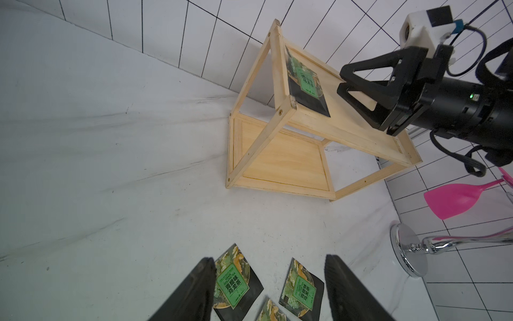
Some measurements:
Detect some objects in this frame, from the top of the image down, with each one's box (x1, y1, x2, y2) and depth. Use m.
wooden shelf rack: [226, 20, 422, 201], 0.464 m
pink plastic scoop: [424, 167, 513, 220], 0.497 m
chrome metal stand: [390, 223, 513, 277], 0.558 m
black green packet: [213, 244, 263, 321], 0.295 m
black green packet: [279, 258, 324, 321], 0.345 m

